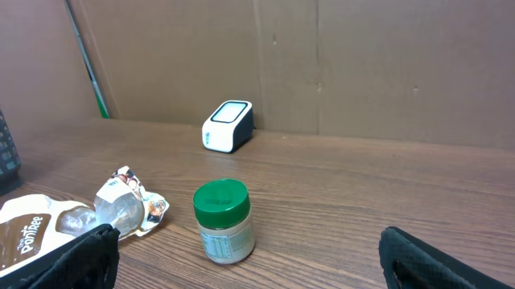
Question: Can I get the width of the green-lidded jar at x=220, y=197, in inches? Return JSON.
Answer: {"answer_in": 2.4}

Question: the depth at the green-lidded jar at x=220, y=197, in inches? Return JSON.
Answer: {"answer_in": 12.0}

